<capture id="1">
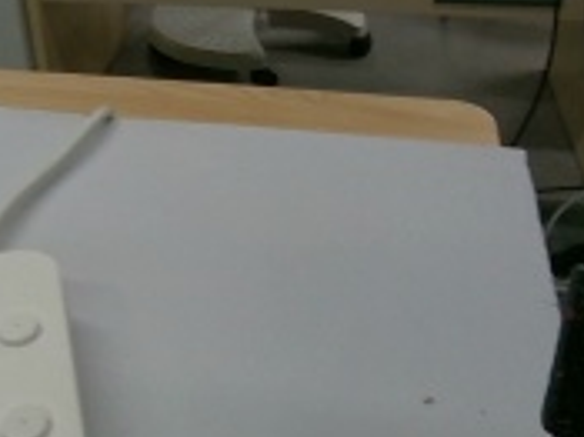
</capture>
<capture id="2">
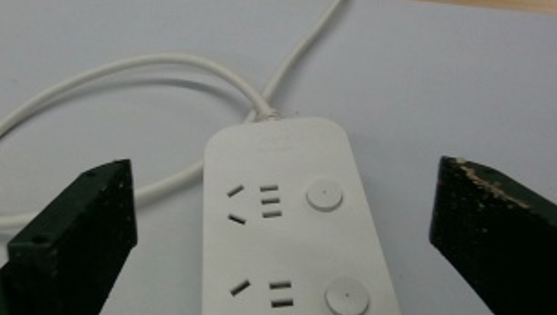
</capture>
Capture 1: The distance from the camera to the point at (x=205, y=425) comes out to 23.5 centimetres.
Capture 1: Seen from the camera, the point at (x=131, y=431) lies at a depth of 22.9 centimetres.
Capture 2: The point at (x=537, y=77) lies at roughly 24.1 centimetres from the camera.
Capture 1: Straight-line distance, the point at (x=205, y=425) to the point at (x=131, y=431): 2.4 centimetres.
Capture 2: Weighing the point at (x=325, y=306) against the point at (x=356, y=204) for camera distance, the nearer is the point at (x=325, y=306).
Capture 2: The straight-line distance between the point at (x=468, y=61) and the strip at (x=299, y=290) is 18.9 centimetres.
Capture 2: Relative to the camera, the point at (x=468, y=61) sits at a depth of 25.3 centimetres.
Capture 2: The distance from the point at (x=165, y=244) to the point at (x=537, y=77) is 22.9 centimetres.
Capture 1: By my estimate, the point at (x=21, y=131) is 39.8 centimetres from the camera.
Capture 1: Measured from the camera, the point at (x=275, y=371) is 25.8 centimetres away.
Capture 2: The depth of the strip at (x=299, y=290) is 14.1 centimetres.
